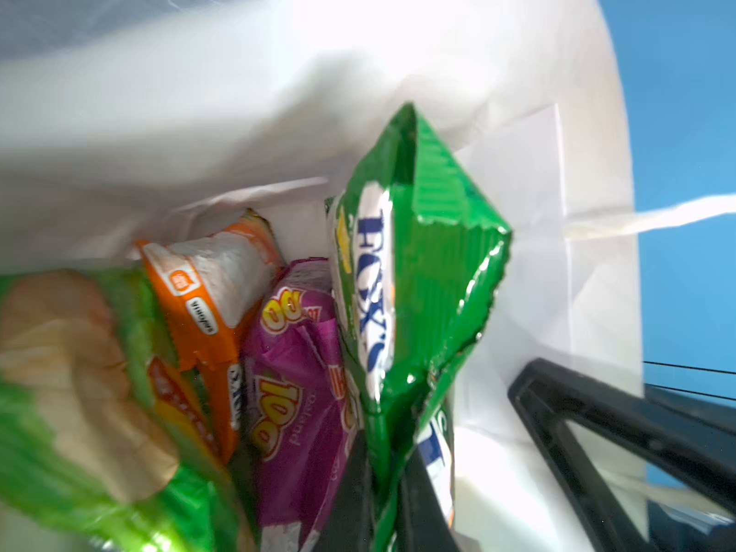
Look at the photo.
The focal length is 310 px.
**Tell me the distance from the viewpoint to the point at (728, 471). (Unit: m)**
0.058 metres

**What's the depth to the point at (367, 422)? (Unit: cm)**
7.2 centimetres

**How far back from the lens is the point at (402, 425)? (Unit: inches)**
2.8 inches

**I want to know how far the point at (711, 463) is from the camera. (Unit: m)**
0.060 metres

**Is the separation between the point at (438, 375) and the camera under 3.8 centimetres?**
nope

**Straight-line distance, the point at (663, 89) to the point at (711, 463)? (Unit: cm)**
36.6 centimetres

